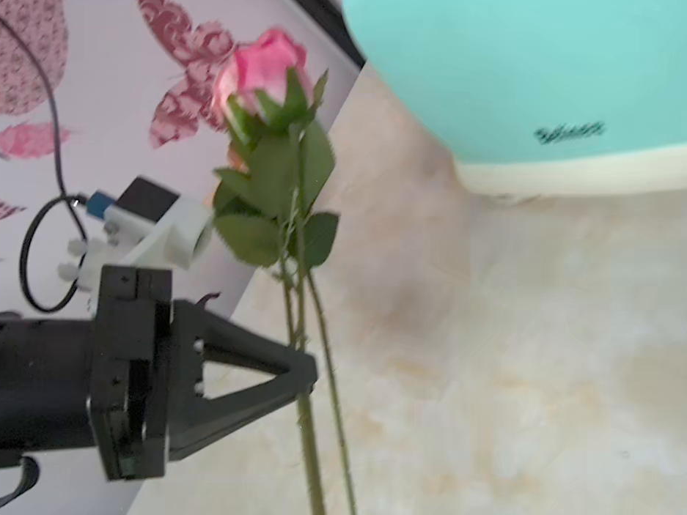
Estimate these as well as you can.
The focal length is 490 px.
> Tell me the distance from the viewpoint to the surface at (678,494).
Roughly 20 cm
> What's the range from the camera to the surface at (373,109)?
Roughly 66 cm
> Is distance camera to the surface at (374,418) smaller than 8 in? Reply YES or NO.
NO
